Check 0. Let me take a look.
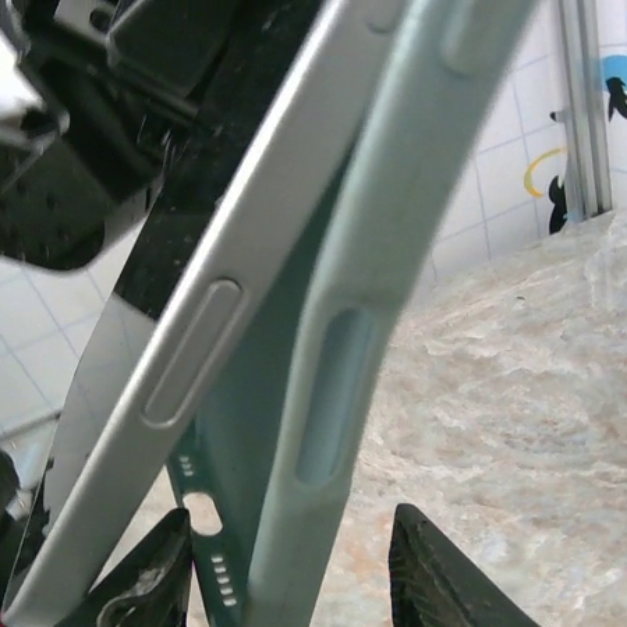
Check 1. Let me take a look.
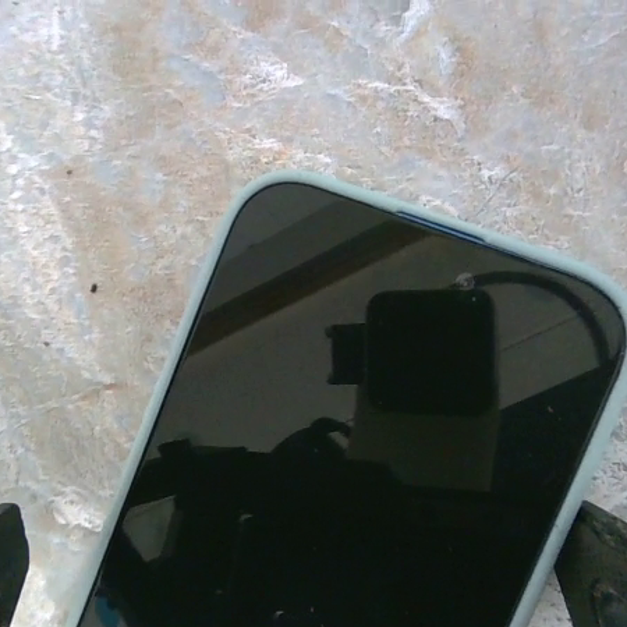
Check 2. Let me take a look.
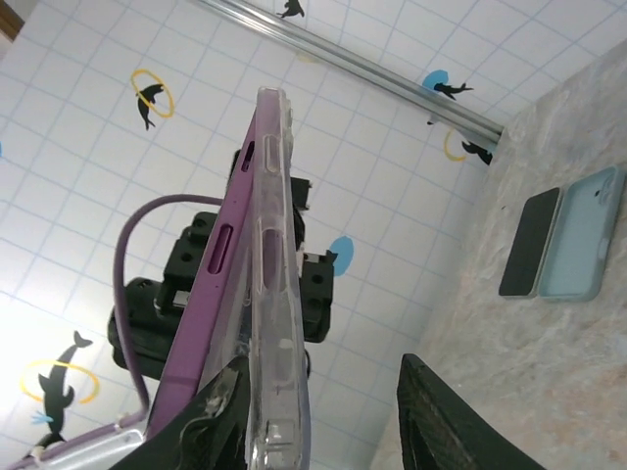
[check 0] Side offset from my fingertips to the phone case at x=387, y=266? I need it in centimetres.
right 0.8 cm
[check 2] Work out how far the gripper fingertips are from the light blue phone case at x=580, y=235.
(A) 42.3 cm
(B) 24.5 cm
A
